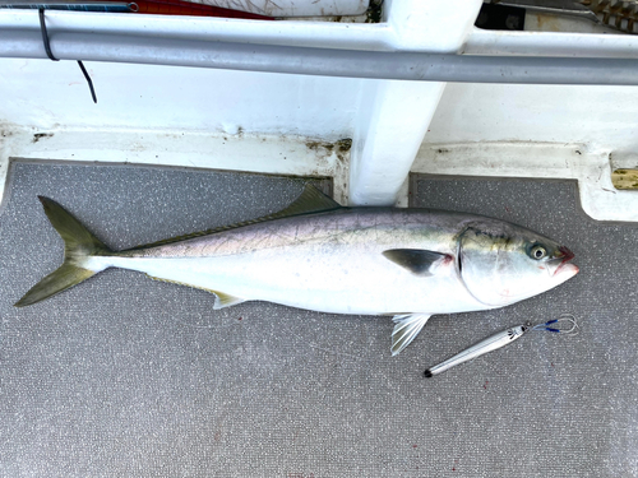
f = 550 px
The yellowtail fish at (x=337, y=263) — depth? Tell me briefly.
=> Around 80.1 centimeters.
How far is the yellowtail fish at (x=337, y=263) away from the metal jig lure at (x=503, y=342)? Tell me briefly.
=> Best guess: 29.6 centimeters.
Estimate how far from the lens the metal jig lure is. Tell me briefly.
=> Roughly 86.0 centimeters.
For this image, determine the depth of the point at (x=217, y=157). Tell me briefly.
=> About 91.1 centimeters from the camera.
